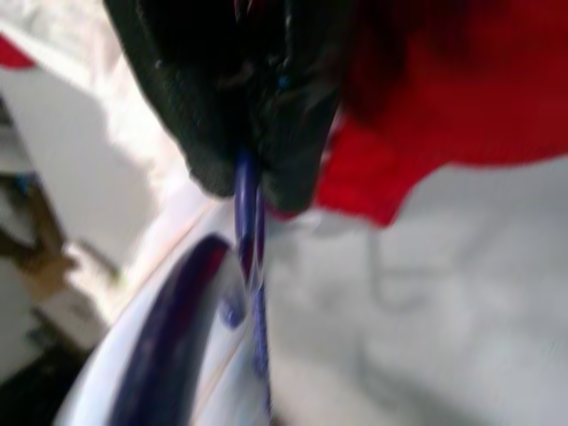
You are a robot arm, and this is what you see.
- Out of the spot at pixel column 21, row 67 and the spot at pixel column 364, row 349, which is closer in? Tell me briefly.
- That's the spot at pixel column 364, row 349.
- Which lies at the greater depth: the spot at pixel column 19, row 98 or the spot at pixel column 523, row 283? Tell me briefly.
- The spot at pixel column 19, row 98, it's more distant.
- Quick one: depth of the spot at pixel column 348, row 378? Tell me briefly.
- Around 0.314 meters.
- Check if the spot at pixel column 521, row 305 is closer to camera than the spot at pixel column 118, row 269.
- yes
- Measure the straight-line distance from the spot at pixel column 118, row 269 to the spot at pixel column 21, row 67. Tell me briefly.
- Approximately 0.279 meters.
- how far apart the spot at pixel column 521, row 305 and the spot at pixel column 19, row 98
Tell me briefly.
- Around 0.555 meters.
